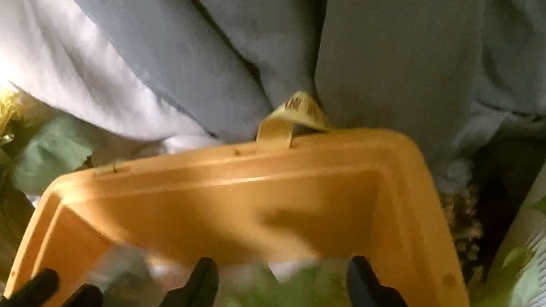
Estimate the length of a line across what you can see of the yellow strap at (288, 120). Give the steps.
Real span ≈ 3.9 cm
Opposite edges: (257, 134), (320, 108)
Span in pixels = √((320 - 257)² + (134 - 108)²) = 68 px
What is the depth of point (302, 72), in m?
0.193
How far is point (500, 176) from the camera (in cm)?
23.5
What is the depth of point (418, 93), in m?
0.154
